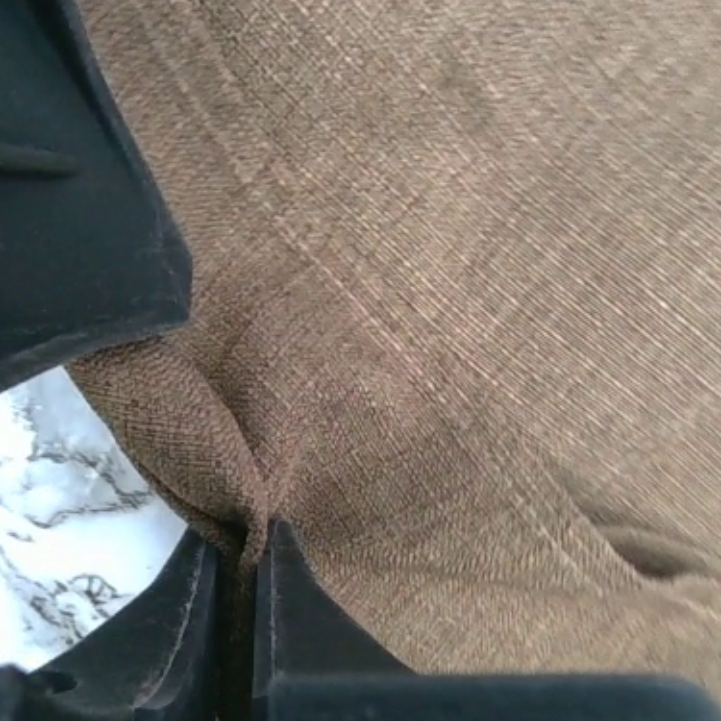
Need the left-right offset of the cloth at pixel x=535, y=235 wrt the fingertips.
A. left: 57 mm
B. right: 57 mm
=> B. right: 57 mm
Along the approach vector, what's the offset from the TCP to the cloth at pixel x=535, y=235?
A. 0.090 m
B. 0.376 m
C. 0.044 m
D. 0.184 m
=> C. 0.044 m
